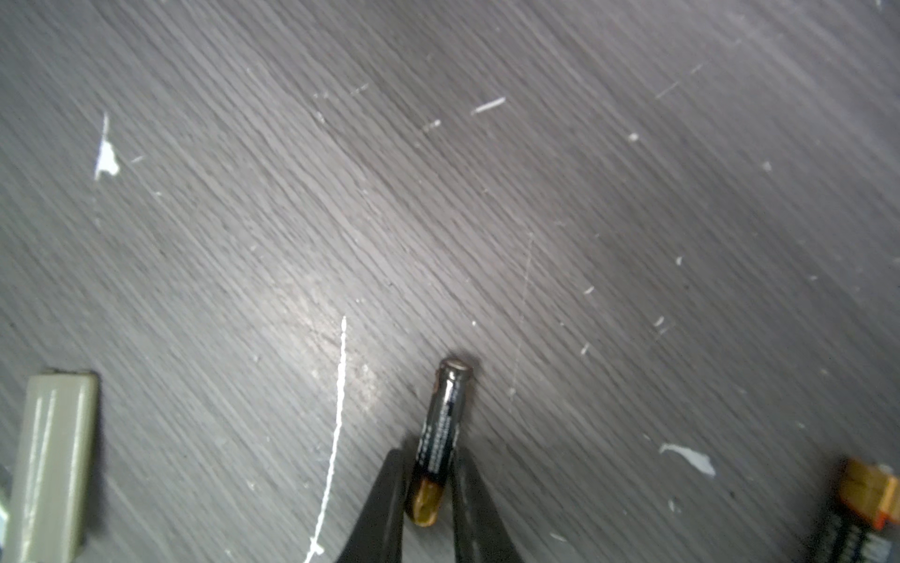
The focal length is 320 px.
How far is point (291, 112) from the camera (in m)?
0.101
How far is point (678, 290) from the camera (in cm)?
9.2
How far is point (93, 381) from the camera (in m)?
0.107
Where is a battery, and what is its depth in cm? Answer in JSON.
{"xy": [438, 437], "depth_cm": 9.1}
